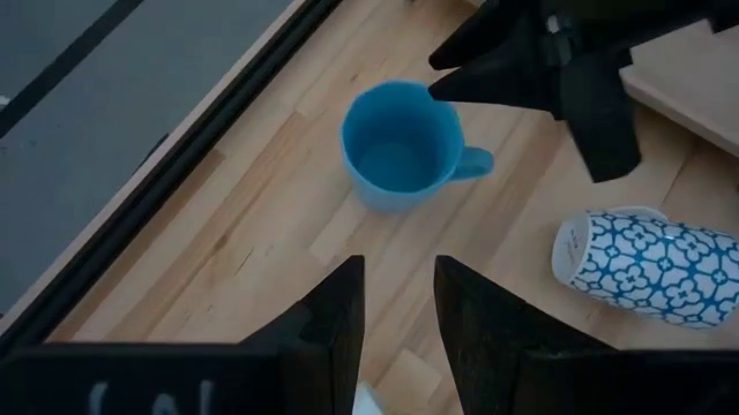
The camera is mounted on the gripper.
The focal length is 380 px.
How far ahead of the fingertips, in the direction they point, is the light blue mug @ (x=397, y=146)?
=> about 0.252 meters
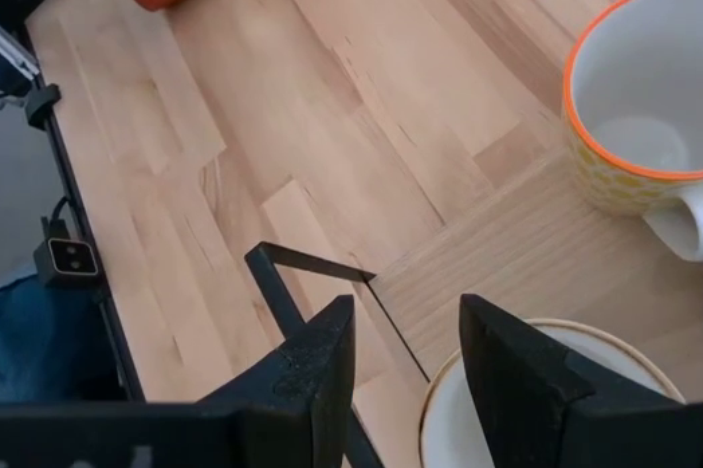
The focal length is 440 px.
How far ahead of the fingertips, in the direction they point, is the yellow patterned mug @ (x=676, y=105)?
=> about 0.155 meters
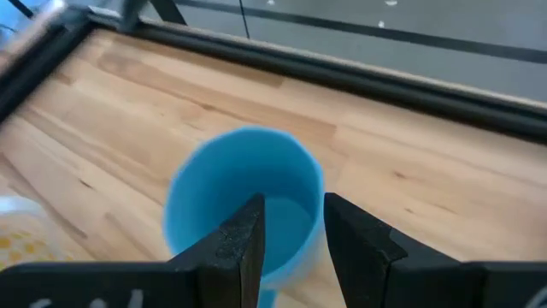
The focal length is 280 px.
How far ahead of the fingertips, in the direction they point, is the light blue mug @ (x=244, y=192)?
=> about 0.094 meters
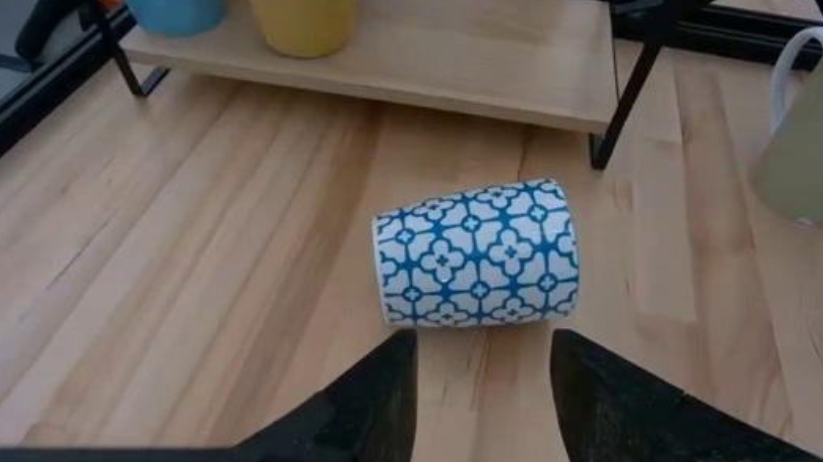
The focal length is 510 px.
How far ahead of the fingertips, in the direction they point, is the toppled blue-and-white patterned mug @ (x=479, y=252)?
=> about 0.156 meters
